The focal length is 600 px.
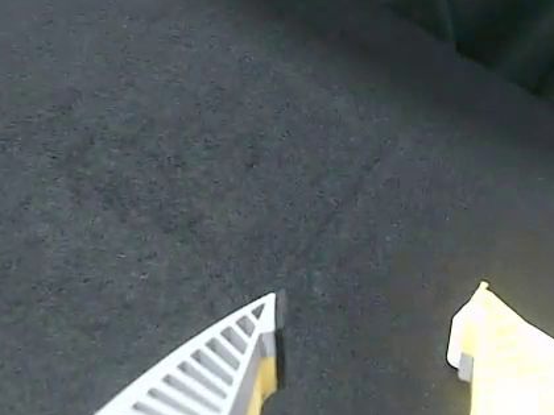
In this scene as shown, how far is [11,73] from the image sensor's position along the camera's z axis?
1.011 ft

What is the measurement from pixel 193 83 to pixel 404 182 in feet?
0.431

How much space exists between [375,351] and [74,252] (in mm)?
136

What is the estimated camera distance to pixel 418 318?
0.928 ft

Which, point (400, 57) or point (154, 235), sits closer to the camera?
point (154, 235)

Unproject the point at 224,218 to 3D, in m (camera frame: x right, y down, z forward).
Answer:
(-0.025, 0.005, 0.288)

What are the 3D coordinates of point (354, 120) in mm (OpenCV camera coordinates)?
(46, -52, 357)

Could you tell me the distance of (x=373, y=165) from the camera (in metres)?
0.338

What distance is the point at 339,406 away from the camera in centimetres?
24.6

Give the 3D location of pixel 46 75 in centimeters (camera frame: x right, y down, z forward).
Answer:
(-11.6, -6.7, 31.3)

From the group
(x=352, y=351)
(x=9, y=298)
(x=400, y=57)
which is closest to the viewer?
(x=9, y=298)

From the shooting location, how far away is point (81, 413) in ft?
0.725

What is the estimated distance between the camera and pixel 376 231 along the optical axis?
309 mm

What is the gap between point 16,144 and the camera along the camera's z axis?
0.930ft

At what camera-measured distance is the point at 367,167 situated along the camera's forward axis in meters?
0.335

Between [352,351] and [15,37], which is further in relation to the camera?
[15,37]

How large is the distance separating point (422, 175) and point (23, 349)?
8.80 inches

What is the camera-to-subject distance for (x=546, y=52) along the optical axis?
423 mm

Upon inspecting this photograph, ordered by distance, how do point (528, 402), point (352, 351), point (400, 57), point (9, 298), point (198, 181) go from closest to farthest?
point (528, 402) < point (9, 298) < point (352, 351) < point (198, 181) < point (400, 57)

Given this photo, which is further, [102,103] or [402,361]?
[102,103]

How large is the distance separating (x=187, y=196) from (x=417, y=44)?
0.749ft

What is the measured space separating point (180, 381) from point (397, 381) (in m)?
0.178

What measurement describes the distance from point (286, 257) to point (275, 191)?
3.9 centimetres
